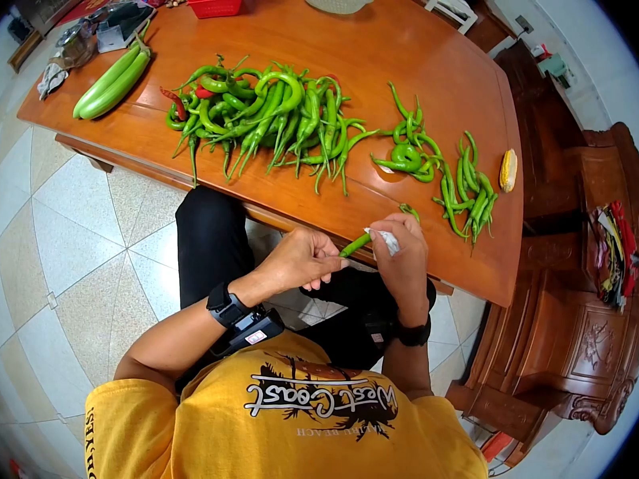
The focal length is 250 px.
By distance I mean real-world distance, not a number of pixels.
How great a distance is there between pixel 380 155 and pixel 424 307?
240 millimetres

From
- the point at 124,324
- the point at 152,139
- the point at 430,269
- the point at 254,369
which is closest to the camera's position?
the point at 254,369

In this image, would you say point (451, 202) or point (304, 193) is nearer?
point (304, 193)

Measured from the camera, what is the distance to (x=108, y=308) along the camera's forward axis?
0.666 meters

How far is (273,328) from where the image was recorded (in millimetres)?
278

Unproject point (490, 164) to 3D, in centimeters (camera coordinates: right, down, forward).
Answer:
(42.2, -18.3, 47.9)

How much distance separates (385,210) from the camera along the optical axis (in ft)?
1.196

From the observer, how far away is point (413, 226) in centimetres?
31.1

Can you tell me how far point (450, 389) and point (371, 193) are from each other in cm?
134.4

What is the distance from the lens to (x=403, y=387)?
31.1cm

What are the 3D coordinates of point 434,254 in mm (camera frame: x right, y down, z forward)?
(199, 26, 394)

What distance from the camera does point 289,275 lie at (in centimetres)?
26.6

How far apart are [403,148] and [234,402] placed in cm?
40.3

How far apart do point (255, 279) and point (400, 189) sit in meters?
0.266

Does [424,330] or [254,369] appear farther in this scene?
[424,330]

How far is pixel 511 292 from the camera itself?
0.455 metres

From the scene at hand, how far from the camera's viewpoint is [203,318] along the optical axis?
241 millimetres

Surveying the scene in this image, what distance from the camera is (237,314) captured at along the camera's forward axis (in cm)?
24.9

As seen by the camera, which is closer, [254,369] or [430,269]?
[254,369]

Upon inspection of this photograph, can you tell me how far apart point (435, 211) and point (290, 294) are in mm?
620

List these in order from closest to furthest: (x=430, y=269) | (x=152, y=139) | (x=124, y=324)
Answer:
(x=152, y=139)
(x=430, y=269)
(x=124, y=324)

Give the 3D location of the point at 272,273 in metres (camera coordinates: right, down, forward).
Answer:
(-0.051, 0.036, 0.262)

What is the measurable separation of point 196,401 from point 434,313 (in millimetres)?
1150
